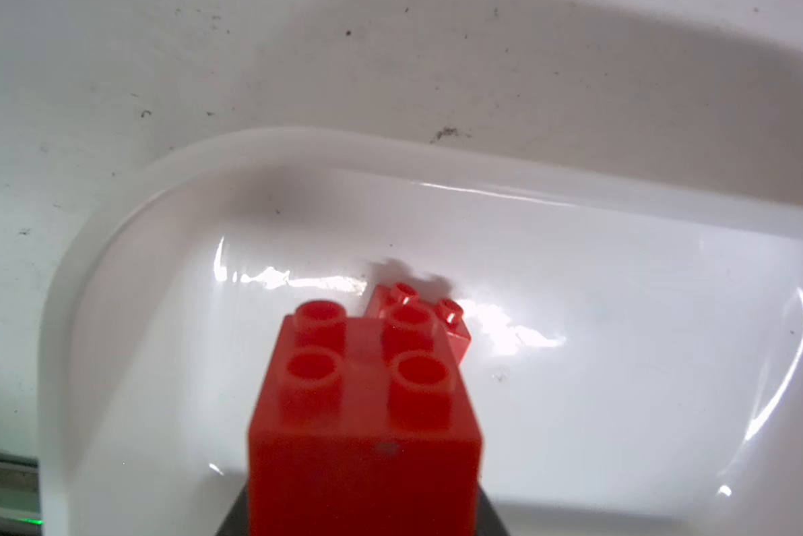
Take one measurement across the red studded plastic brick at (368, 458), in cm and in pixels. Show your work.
Real span ~ 3.1 cm
Edge pixels: (248, 458), (481, 458)
Span in pixels = 481 - 248 = 233 px
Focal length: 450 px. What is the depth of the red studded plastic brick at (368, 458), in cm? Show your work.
Depth = focal length * real span / span in pixels = 450 * 3.1 / 233 = 6.0 cm
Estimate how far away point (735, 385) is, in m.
0.173
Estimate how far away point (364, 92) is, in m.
0.138
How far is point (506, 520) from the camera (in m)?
0.186
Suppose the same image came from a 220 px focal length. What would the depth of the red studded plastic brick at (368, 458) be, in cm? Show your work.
Depth = focal length * real span / span in pixels = 220 * 3.1 / 233 = 2.9 cm
